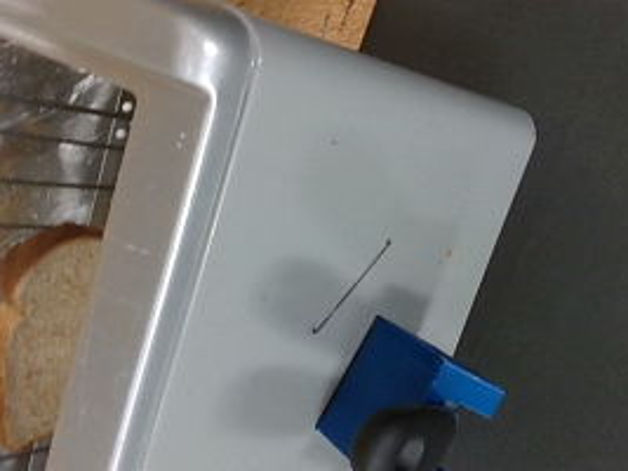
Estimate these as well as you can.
> What's the camera's distance to pixel (626,234)? Answer in a sentence.
The camera is separated from pixel (626,234) by 0.443 m.
> What is the distance between the camera and pixel (386,309)? Answer in a sentence.
Along the camera's viewing axis, pixel (386,309) is 0.285 m out.
> Quick one: depth of pixel (608,229)? Answer in a sentence.
Along the camera's viewing axis, pixel (608,229) is 0.451 m out.
> What's the camera depth reading for pixel (535,8)? Answer in a sentence.
From the viewpoint of this photo, pixel (535,8) is 0.491 m away.
